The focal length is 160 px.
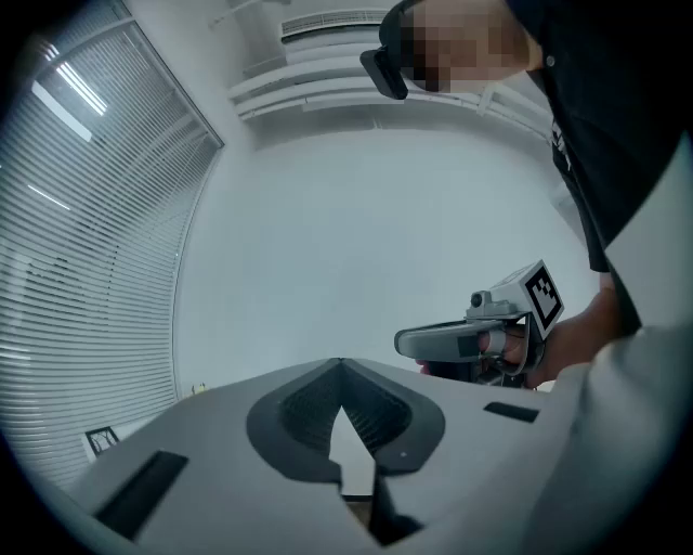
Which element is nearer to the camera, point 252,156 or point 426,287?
point 426,287

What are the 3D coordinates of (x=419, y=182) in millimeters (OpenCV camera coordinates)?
(517, -667, 987)

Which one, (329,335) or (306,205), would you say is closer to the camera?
(329,335)

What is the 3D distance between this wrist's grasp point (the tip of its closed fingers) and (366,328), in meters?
0.743

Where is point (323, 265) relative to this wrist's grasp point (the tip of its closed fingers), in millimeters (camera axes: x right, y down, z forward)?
(-132, -126, 789)

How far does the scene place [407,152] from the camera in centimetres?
106.2

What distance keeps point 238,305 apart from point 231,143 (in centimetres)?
125.1

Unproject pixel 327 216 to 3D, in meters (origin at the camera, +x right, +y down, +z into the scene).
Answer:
(-0.110, -0.380, 0.962)

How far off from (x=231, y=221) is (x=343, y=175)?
2.899 feet

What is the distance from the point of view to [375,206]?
3.145 ft

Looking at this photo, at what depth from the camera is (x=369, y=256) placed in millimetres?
893

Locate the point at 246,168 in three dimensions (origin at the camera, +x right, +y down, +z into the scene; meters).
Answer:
(-0.861, -0.953, 1.133)

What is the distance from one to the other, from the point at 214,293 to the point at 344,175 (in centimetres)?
117.0

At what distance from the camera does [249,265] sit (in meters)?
0.936

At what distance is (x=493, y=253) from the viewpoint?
851 millimetres

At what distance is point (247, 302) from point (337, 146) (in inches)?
52.59

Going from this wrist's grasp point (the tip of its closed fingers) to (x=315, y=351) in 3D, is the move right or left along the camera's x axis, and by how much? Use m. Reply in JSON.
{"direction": "left", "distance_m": 0.164}

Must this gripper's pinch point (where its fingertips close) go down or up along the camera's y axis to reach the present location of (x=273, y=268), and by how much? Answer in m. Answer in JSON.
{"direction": "up", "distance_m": 0.111}

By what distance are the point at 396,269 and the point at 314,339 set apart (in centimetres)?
58.2

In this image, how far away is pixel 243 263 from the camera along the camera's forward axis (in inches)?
37.08

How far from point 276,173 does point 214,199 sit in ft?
1.640

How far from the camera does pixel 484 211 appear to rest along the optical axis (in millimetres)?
913

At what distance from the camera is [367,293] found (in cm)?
85.3

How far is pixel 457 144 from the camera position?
1.076m
